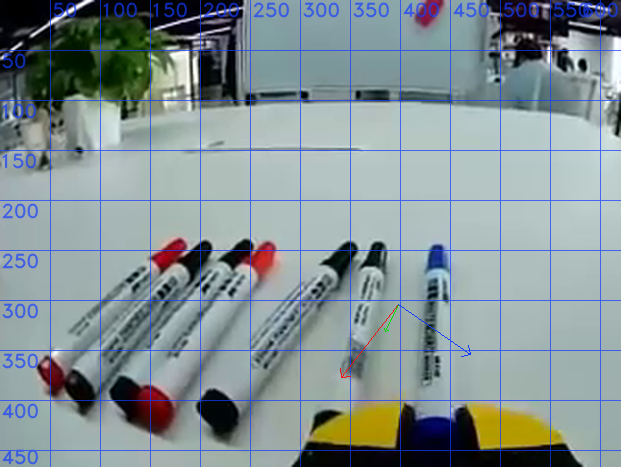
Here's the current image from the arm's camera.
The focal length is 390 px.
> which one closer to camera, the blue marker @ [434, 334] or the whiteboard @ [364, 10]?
the blue marker
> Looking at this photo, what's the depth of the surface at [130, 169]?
~21.1 inches
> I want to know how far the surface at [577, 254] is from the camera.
~8.0 inches
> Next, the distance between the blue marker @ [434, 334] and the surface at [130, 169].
~20.6 inches
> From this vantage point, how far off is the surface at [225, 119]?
~35.5 inches
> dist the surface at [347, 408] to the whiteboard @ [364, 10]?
~53.3 inches
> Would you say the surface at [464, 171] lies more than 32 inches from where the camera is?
no
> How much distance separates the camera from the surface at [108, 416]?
~5.3 inches
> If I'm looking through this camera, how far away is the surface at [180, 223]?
~12.4 inches
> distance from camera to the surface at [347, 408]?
~4.8 inches
